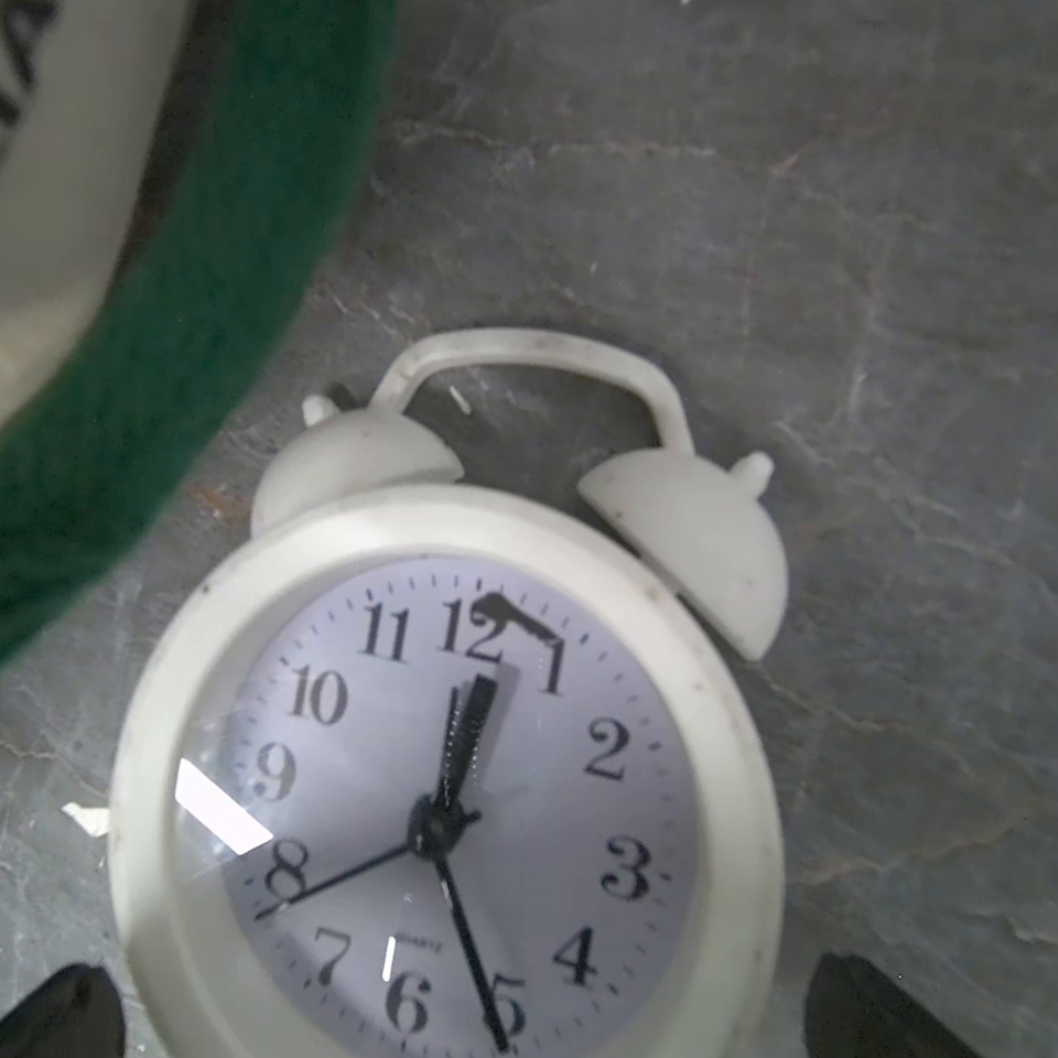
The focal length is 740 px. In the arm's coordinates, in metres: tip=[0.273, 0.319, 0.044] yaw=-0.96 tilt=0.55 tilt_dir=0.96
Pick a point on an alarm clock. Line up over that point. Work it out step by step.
Alarm clock: pixel (451, 856)
Where the gripper would land: (468, 994)
Error right in the image ≈ -0.002 m
Error up in the image ≈ 0.016 m
Image right, in the arm's axes = (cos(yaw), sin(yaw)) = (cos(-0.96), sin(-0.96)) = (0.574, -0.819)
Image up, in the arm's axes = (-sin(yaw), cos(yaw)) = (0.819, 0.574)
Move = error right · image right + error up · image up = -0.002 · (0.574, -0.819) + 0.016 · (0.819, 0.574) = (0.012, 0.011) m
Target = tip + move = (0.273, 0.319) + (0.012, 0.011) = (0.285, 0.330) m
Distance to move = √(0.012² + 0.011²) = 0.016 m
Lined up before the move (within 0.02 m)? 0.016 < 0.02, so yes
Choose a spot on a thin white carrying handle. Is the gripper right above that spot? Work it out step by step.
Thin white carrying handle: pixel (495, 346)
Where the gripper would land: (468, 994)
Error right in the image ≈ -0.001 m
Error up in the image ≈ 0.089 m
Image right, in the arm's axes = (cos(yaw), sin(yaw)) = (cos(-0.96), sin(-0.96)) = (0.574, -0.819)
Image up, in the arm's axes = (-sin(yaw), cos(yaw)) = (0.819, 0.574)
Move = error right · image right + error up · image up = -0.001 · (0.574, -0.819) + 0.089 · (0.819, 0.574) = (0.072, 0.052) m
Target = tip + move = (0.273, 0.319) + (0.072, 0.052) = (0.345, 0.371) m
Distance to move = √(0.072² + 0.052²) = 0.089 m
Lined up (within 0.02 m)? 0.089 ≥ 0.02, so no
